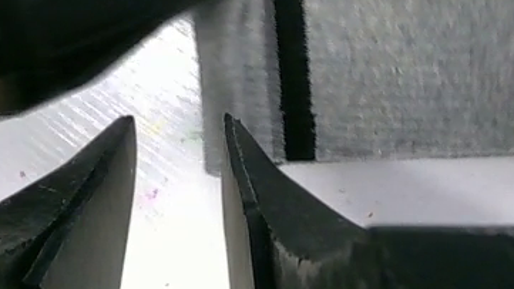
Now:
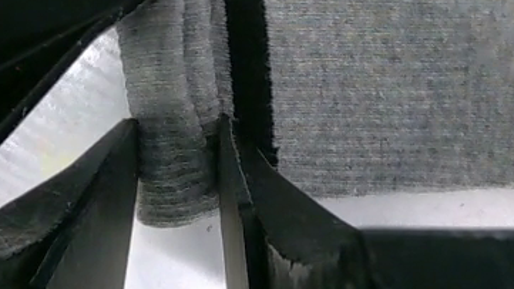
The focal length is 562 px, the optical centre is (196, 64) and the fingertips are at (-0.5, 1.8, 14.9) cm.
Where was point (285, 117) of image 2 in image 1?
[320, 88]
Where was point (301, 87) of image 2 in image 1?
[333, 64]
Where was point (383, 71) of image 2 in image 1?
[401, 52]
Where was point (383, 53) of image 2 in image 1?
[400, 37]
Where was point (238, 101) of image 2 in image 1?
[283, 75]
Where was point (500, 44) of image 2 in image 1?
[498, 29]
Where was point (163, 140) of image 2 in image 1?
[222, 104]
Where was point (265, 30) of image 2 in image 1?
[304, 18]
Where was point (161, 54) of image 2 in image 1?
[225, 35]
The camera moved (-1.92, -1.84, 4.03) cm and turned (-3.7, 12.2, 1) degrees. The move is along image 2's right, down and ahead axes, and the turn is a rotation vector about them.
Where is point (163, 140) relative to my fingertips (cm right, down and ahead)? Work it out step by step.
In image 1: (222, 104)
Lens distortion: small
With the camera's turn undone = (222, 104) rotated by (3.7, -12.2, -1) degrees = (102, 68)
Disparity in y = 68 - 140 = -72 px
Pixels from centre = 68 - 64 = 4 px
Depth = (focal length * move down - pixels from centre * move ahead) / disparity = (562 * (-1.84) - 4 * 4.03) / (-72) = (-1034.08 - 16.12) / (-72) = -1050.2 / (-72) = 14.6 cm
Right of the camera = (x - centre x) * depth / focal length = (163 - 196) * 14.6 / 562 = -0.9 cm
Down from the camera = (y - centre y) * depth / focal length = (140 - 64) * 14.6 / 562 = 2.0 cm
Offset = (right, down, depth) - fingertips = (-0.9, 2.0, 14.6) - (-0.5, 1.8, 14.9) = (-0.4, 0.2, -0.3) cm
Would the fingertips close on that exact spot? yes
